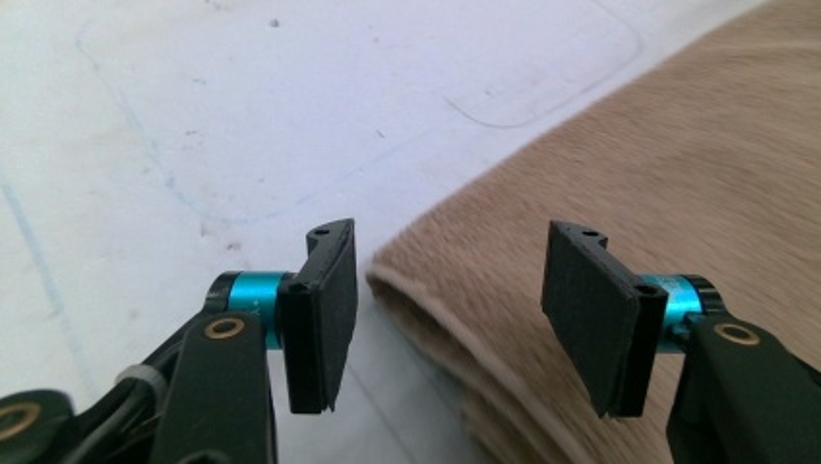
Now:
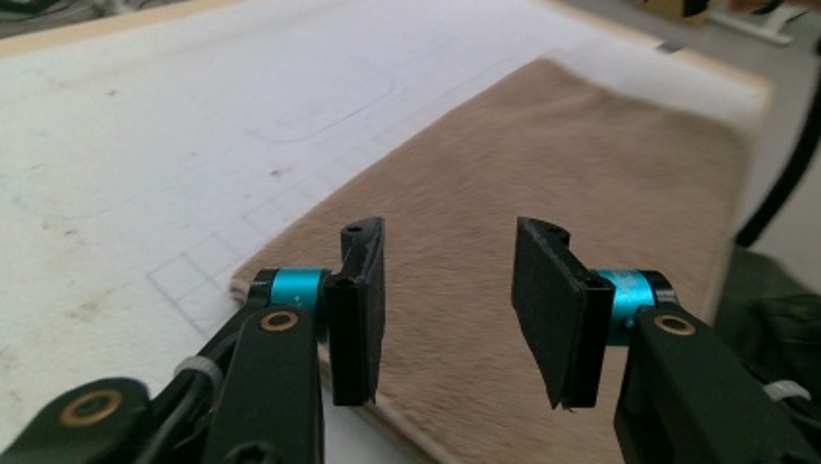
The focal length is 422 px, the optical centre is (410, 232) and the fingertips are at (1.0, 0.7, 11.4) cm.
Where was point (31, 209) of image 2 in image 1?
[187, 201]
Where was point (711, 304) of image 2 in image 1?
out of view
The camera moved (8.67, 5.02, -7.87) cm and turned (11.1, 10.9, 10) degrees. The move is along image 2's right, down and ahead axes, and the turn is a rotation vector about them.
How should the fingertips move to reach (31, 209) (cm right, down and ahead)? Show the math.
Match in image 1: (187, 201)
Lens distortion: small
With the camera's turn undone = (187, 201) rotated by (-11.1, -10.9, -10) degrees = (72, 337)
Shift in y = 337 − 209 = 128 px
Pixels from centre = 337 − 232 = 105 px
Depth = (focal length × move down − pixels from centre × move ahead) / shift = (422 × 5.02 − 105 × (-7.87)) / 128 = (2118.44 − (-826.35)) / 128 = 2944.79 / 128 = 23.0 cm
Right of the camera ≈ -20.9 cm
Down from the camera ≈ -1.2 cm
From the fingertips = (right, down, depth) − fingertips = (-20.9, -1.2, 23.0) − (1.0, 0.7, 11.4) = (-21.9, -1.9, 11.6) cm
Between the fingers? no
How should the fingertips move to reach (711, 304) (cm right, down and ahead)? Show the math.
Match in image 1: out of view, so can't triangulate
Estimated depth ≈ 25.4 cm
Right of the camera ≈ 18.3 cm
Down from the camera ≈ 4.4 cm
From the fingertips = (right, down, depth) − fingertips = (18.3, 4.4, 25.4) − (1.0, 0.7, 11.4) = (17.3, 3.7, 14.0) cm
Between the fingers? no
